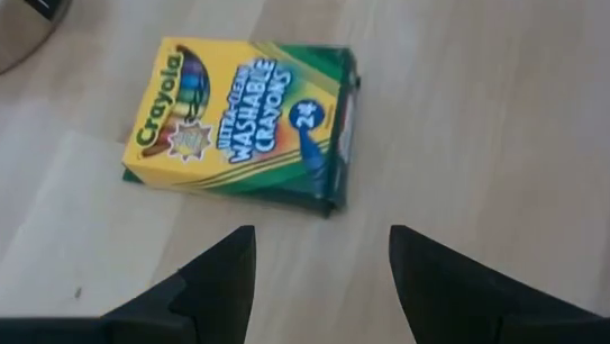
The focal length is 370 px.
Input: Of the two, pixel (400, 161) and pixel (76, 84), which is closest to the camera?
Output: pixel (400, 161)
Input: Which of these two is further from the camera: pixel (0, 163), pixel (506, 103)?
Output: pixel (0, 163)
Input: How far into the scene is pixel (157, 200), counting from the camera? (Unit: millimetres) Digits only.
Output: 191
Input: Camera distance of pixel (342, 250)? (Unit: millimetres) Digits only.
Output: 167
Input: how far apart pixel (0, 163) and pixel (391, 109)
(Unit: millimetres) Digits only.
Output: 236
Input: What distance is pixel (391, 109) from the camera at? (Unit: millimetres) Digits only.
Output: 183
